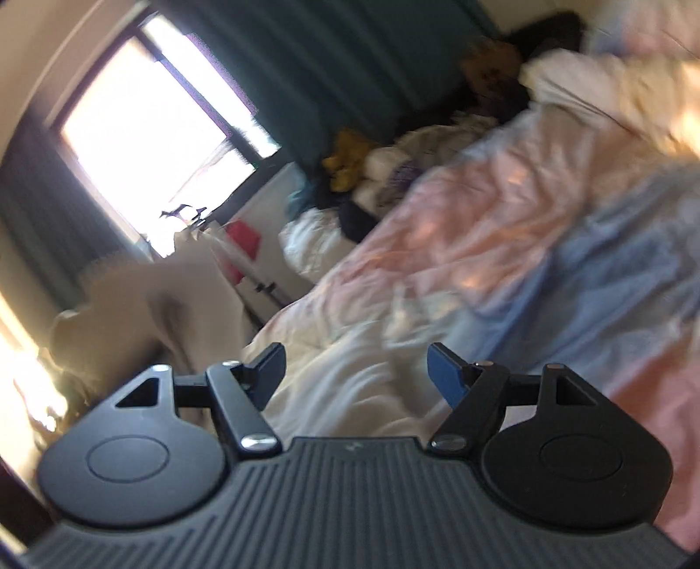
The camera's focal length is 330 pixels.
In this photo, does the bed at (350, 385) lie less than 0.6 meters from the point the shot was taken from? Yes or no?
yes
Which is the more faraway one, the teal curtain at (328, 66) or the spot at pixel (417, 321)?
I'd go with the teal curtain at (328, 66).
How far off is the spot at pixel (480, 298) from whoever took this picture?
Depth: 37.4 centimeters.
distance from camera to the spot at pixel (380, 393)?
About 30.5 centimeters from the camera.
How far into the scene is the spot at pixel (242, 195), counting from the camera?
It's about 178.9 centimeters away.
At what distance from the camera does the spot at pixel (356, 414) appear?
28.8 centimeters from the camera.
